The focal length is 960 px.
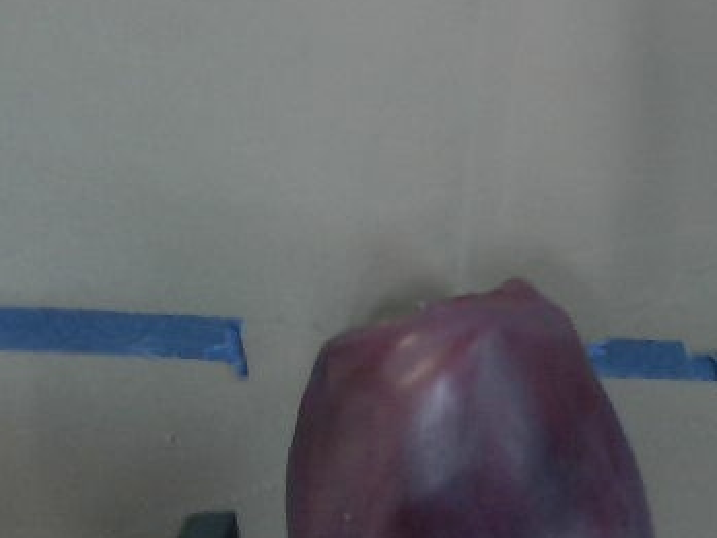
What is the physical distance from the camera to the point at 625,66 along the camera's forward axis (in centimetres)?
23.0

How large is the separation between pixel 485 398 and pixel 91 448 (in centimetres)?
9.9

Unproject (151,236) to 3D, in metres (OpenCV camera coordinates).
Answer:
(-0.048, -0.008, 0.227)

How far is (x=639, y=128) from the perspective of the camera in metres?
0.232

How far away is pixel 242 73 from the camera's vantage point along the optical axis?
0.224 m

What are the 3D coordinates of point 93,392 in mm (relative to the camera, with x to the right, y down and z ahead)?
(-60, 28, 229)

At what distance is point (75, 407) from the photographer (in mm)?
229

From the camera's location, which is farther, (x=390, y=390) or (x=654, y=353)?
(x=654, y=353)

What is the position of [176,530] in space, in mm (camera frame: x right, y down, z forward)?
(-42, 60, 233)

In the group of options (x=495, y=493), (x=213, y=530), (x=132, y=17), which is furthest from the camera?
(x=132, y=17)

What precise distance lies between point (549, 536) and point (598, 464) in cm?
1.8

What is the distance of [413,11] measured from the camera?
225 millimetres

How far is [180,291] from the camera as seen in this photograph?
0.749 ft

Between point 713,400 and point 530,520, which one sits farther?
point 713,400

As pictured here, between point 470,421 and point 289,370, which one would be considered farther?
point 289,370

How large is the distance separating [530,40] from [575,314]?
6.9 centimetres

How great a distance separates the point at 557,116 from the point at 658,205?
0.034 metres

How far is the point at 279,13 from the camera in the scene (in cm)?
22.3

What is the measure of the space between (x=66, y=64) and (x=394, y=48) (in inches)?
2.95

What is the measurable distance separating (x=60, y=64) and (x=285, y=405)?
94 millimetres

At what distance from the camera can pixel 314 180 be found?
0.747 feet

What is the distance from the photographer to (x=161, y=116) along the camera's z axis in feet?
0.735

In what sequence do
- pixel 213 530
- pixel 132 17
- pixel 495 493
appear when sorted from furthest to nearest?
pixel 132 17 > pixel 495 493 > pixel 213 530
